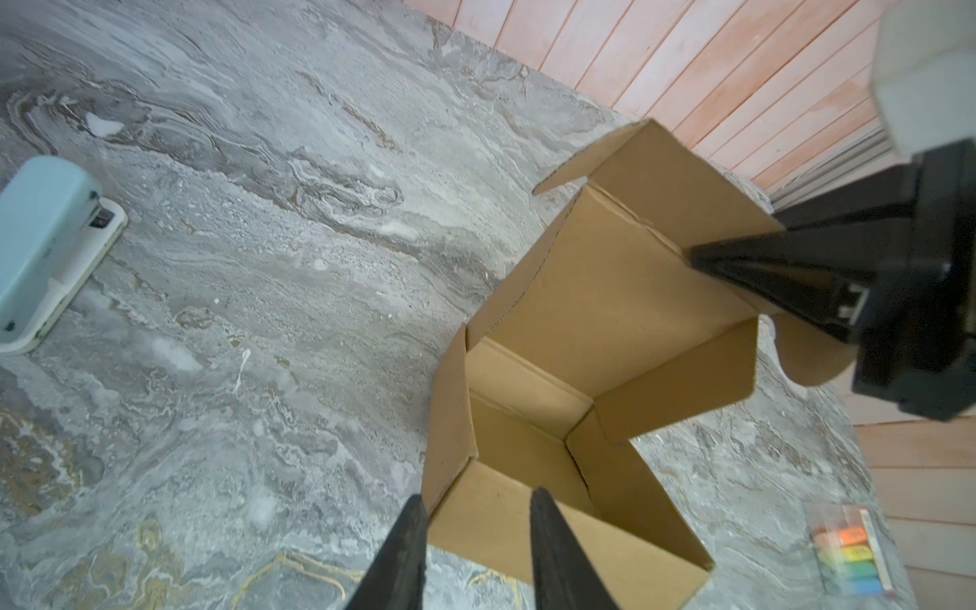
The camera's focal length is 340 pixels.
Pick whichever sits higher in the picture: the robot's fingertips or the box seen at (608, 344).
the box seen at (608, 344)
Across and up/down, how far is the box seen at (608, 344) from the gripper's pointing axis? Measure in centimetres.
right 9.7 cm / down 4.9 cm
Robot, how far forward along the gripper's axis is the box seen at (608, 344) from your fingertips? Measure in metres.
0.157 m
